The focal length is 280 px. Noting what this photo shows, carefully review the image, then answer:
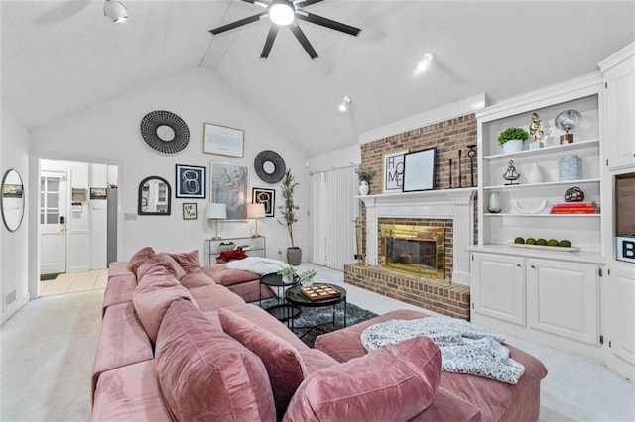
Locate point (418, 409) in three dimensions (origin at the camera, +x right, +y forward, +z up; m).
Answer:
(0.33, 0.90, -0.64)

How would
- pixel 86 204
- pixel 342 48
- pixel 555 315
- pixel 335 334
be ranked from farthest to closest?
pixel 86 204
pixel 342 48
pixel 555 315
pixel 335 334

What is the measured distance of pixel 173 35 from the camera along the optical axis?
358 centimetres

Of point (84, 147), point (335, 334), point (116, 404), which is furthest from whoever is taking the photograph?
point (84, 147)

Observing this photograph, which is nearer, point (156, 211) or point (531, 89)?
point (531, 89)

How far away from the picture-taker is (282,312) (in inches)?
126

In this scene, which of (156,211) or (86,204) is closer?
(156,211)

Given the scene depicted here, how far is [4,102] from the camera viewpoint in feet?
9.99

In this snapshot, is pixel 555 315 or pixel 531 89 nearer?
pixel 555 315

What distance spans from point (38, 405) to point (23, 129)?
12.2 feet

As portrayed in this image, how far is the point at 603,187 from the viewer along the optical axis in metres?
2.42

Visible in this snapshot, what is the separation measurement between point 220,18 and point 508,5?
3371mm

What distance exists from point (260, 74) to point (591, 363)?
557 centimetres

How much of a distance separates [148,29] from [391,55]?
281cm

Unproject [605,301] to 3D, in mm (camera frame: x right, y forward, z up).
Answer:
(2385, 2311, -751)

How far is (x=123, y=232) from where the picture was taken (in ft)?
15.1

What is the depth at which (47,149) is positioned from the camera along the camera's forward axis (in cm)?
411

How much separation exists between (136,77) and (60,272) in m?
4.14

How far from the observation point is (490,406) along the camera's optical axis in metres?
1.24

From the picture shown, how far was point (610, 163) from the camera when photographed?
2324 mm

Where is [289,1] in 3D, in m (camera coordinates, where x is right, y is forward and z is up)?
(-0.22, 2.19, 1.65)

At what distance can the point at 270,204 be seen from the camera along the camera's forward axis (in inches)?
243

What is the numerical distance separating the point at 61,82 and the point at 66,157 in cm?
145
